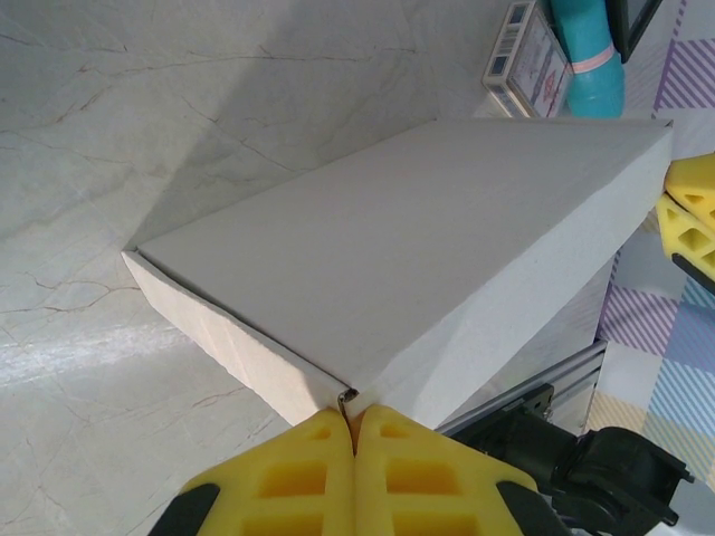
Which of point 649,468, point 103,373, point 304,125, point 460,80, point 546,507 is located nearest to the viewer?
point 546,507

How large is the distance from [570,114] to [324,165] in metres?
0.284

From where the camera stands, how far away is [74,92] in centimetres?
14.7

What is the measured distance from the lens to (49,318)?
159mm

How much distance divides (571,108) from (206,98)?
1.085 feet

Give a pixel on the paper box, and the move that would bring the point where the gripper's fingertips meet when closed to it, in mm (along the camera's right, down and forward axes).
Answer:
(425,247), offset (21, -42, 36)

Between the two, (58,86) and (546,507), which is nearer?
(546,507)

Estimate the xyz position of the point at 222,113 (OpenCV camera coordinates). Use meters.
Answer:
(-0.054, -0.066, 0.183)

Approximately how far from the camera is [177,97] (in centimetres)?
17.0

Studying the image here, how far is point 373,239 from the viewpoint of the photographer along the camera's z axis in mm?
138

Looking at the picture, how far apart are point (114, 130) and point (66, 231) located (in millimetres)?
41

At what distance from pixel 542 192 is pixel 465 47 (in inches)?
6.91

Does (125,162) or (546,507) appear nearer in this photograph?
(546,507)

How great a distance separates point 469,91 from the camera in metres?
0.292

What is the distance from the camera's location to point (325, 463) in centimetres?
6.9

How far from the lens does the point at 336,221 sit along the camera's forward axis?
15.6 cm

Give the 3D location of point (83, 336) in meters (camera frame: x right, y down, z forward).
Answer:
(-0.104, 0.026, 0.168)

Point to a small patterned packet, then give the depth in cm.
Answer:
[525,61], 29.7 cm

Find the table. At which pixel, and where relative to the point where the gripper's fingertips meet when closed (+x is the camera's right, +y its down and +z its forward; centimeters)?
(113,168), offset (-8.9, -7.3, 6.8)

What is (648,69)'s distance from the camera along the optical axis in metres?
0.519
